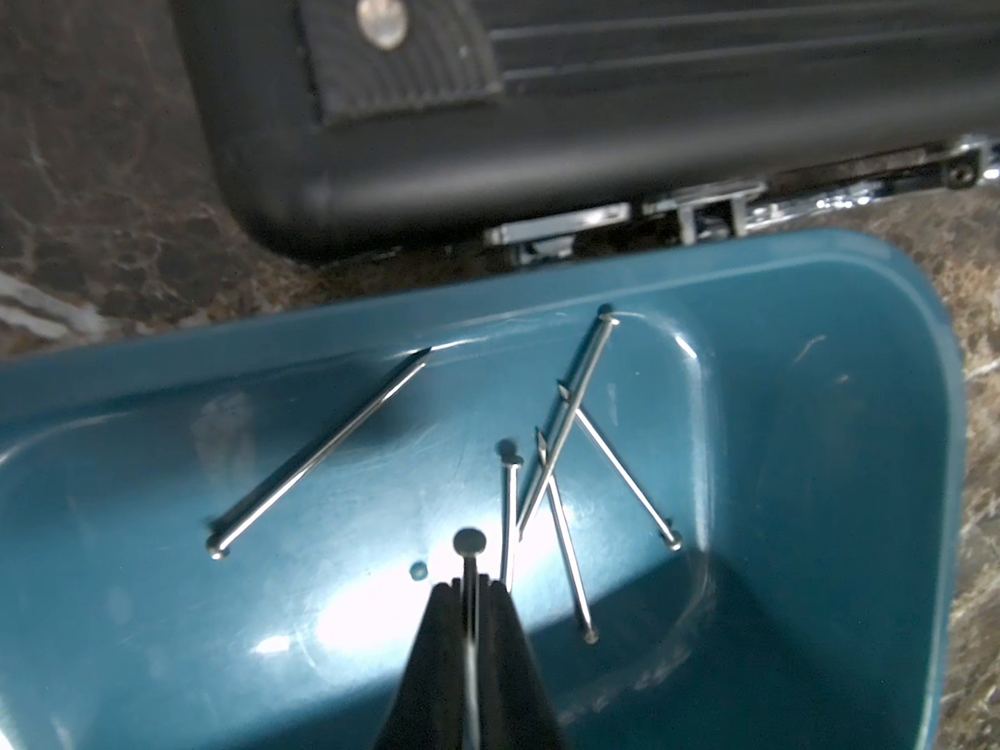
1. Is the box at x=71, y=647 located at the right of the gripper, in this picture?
Nope.
